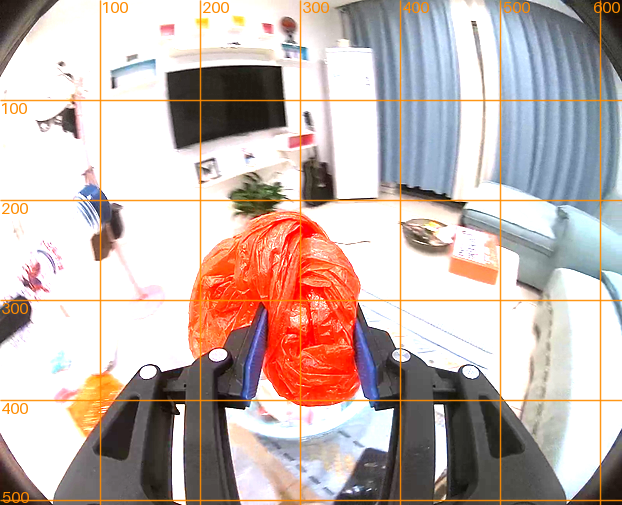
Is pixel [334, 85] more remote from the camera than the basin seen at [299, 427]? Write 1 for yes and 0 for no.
1

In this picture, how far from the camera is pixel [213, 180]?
Seen from the camera, pixel [213, 180] lies at a depth of 5.5 ft.

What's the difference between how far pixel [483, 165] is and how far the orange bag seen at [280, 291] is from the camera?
Pixel [483, 165] is more remote from the camera than the orange bag seen at [280, 291] by 5.6 ft.

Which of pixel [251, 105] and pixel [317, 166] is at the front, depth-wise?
Between pixel [317, 166] and pixel [251, 105], the nearer to the camera turns out to be pixel [251, 105].

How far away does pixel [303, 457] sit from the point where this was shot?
The scene depth at pixel [303, 457] is 1.2 ft.

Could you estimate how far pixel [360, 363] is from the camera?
The range from the camera to pixel [360, 363] is 0.3 ft.

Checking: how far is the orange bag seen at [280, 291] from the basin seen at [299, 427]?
The distance of the orange bag seen at [280, 291] from the basin seen at [299, 427] is about 0.8 ft.

